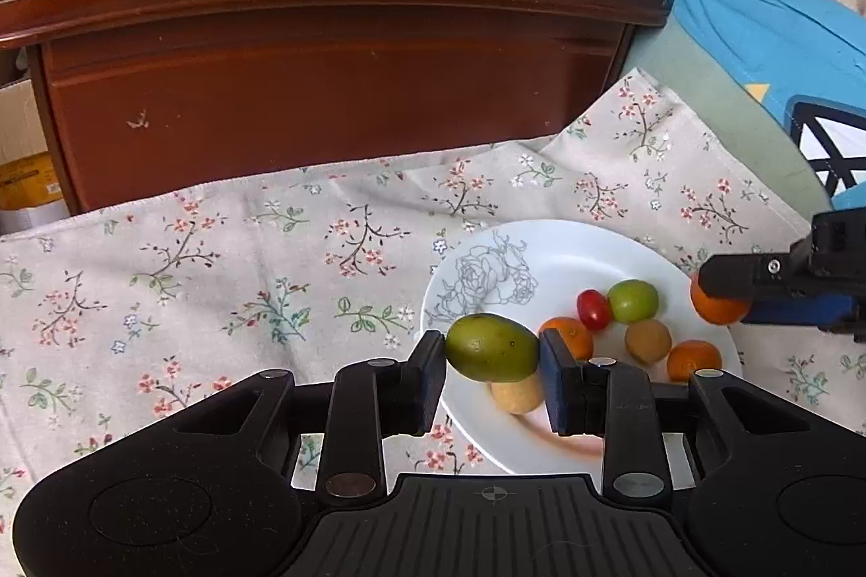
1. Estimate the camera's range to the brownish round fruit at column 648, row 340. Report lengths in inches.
10.9 in
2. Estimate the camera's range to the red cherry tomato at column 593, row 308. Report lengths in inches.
11.6 in
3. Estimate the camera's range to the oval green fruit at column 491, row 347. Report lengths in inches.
5.5 in
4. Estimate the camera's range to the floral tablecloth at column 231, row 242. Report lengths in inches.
11.0 in
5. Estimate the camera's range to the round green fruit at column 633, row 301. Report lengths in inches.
11.6 in
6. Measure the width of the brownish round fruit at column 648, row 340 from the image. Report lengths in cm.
2.8 cm
